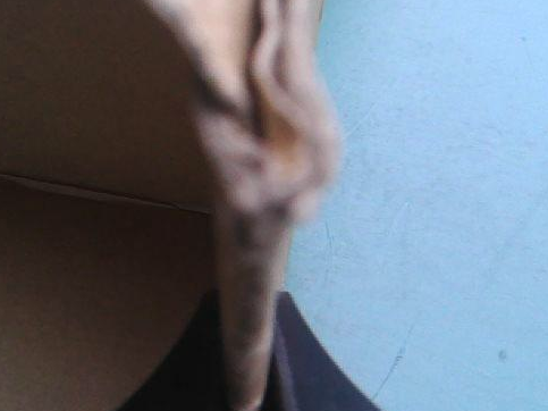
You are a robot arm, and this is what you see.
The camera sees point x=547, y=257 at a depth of 0.234 m.
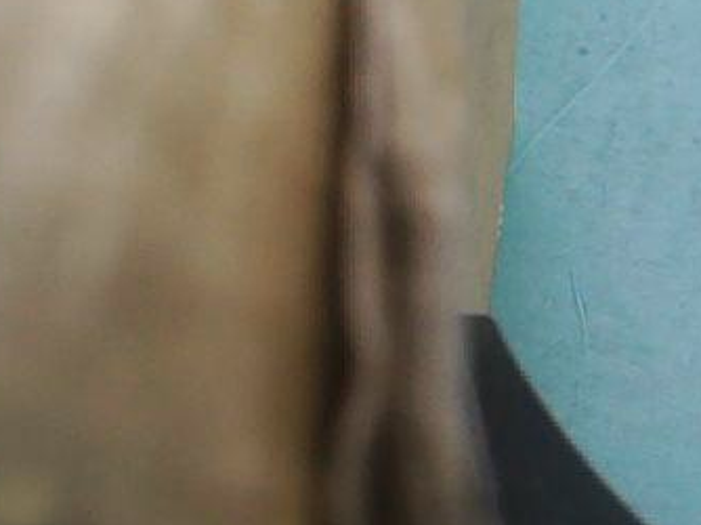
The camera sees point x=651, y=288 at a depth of 0.209 m.
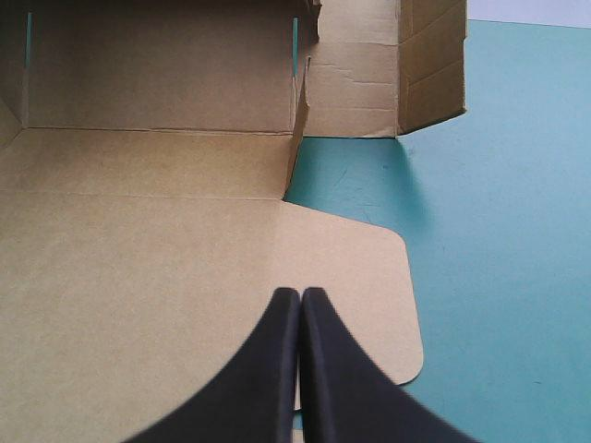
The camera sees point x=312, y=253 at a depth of 0.336 m.
